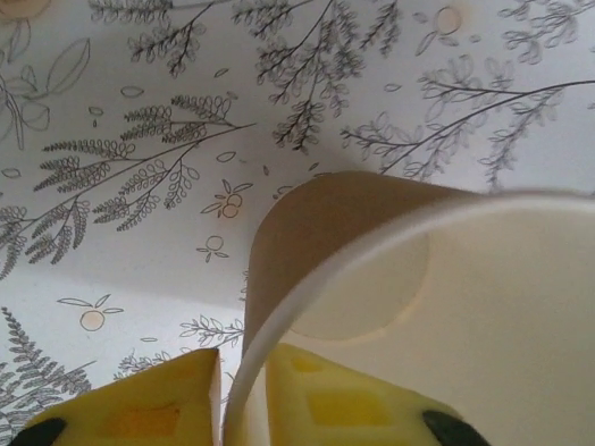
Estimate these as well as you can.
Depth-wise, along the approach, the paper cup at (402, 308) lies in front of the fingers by 5.8 cm.
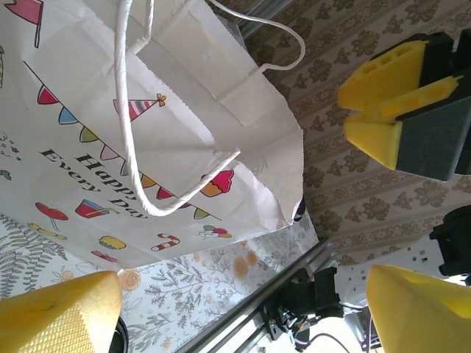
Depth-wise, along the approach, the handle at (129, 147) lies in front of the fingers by 0.6 cm.
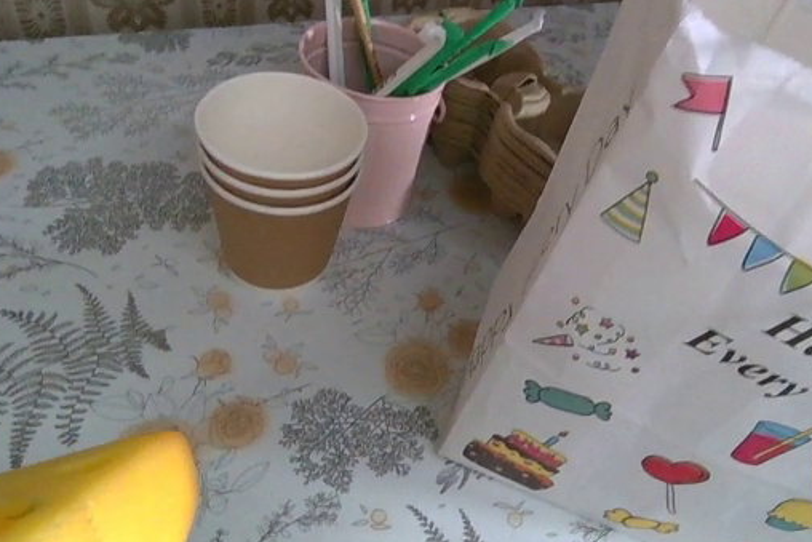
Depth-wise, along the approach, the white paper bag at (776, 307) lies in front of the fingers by 10.7 cm.
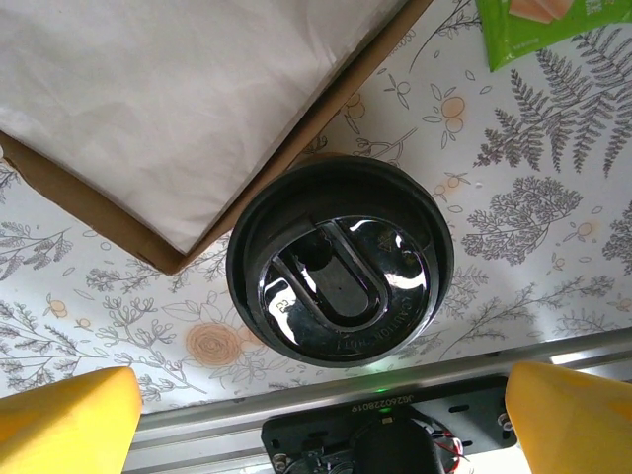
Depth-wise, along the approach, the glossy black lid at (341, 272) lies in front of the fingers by 4.8 cm.
